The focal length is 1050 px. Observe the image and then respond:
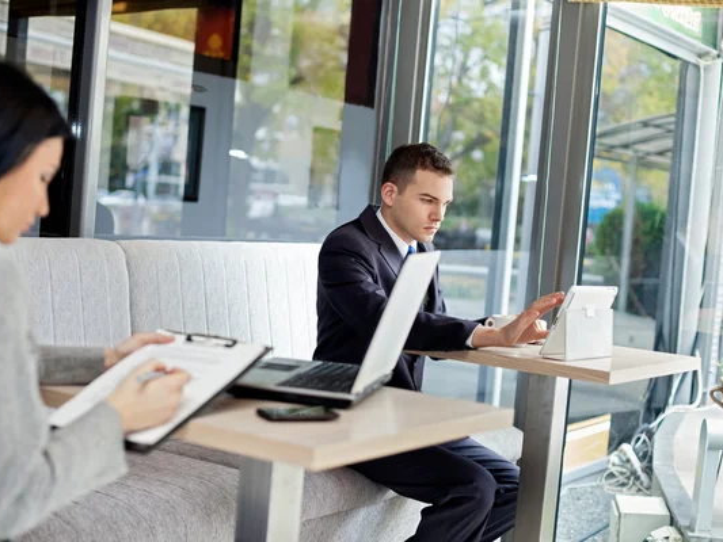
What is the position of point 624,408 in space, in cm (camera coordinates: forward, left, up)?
(414, -105, -55)

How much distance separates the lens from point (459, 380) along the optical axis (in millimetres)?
4454

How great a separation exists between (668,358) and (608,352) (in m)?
0.24

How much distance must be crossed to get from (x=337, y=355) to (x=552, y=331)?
0.56 metres

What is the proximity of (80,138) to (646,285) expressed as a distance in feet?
7.21

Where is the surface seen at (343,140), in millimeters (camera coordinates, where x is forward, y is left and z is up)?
(4384, 74, 549)

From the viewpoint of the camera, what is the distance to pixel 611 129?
4.04m

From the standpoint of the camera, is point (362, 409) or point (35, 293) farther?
point (35, 293)

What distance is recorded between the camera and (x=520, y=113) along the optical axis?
4.26m

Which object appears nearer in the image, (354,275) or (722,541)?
(354,275)

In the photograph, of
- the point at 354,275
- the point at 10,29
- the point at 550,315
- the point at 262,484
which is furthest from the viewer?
the point at 550,315

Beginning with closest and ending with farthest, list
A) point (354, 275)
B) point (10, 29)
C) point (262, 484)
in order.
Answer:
point (262, 484), point (354, 275), point (10, 29)

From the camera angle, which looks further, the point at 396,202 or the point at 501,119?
the point at 501,119

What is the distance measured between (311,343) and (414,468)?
114 centimetres

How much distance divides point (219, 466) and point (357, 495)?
0.38m

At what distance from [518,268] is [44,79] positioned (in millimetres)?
1983

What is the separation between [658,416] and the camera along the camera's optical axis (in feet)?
13.5

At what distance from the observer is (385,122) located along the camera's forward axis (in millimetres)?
4503

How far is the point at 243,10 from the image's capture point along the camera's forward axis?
12.9ft

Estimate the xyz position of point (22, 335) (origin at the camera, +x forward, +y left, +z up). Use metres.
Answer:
(1.26, 0.41, -0.08)

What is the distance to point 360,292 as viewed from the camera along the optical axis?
8.53ft

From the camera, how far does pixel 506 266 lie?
431 centimetres

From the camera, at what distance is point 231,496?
2.47 meters
